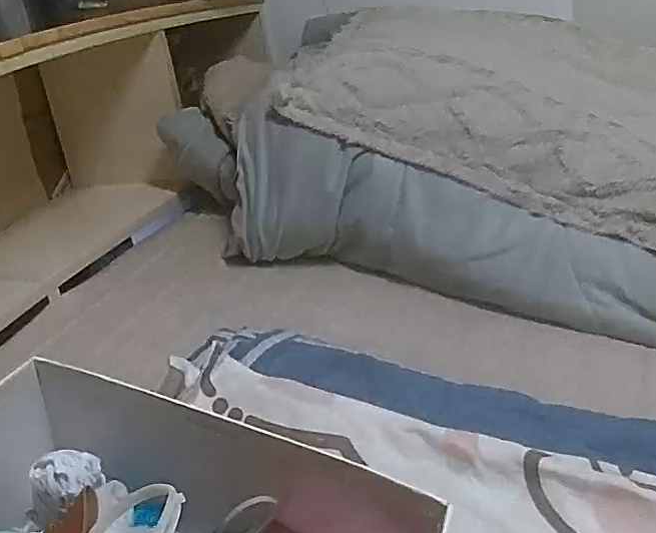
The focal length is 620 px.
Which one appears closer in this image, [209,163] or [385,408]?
[385,408]

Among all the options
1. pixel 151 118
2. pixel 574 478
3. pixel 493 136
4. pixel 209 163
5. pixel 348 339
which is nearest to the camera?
pixel 574 478

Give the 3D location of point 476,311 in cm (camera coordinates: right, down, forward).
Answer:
(16.1, 4.0, 66.1)

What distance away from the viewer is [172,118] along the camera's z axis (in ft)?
2.685

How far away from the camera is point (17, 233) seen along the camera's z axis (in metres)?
0.815

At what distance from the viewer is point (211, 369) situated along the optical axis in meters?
0.474

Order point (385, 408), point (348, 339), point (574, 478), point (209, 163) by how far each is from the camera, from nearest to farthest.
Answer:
point (574, 478) < point (385, 408) < point (348, 339) < point (209, 163)

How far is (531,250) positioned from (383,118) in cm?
21.3

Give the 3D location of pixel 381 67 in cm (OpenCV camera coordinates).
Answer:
(7.6, -24.7, 73.8)

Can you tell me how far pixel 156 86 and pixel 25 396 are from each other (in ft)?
2.080

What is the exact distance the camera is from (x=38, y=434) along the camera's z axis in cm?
34.6

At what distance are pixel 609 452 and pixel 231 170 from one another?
56.9 cm

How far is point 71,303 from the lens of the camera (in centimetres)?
65.1

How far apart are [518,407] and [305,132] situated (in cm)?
38.3

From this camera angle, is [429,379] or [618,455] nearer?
[618,455]

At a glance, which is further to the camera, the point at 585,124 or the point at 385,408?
the point at 585,124

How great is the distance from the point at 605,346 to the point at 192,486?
0.471m

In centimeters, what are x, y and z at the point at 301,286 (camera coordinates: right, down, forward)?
(-2.9, 2.2, 68.9)

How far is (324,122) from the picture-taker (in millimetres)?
698

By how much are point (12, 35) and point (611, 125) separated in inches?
35.17

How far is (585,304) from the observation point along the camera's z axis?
62.9cm

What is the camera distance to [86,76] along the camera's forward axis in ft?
2.903

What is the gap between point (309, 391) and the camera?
18.38 inches
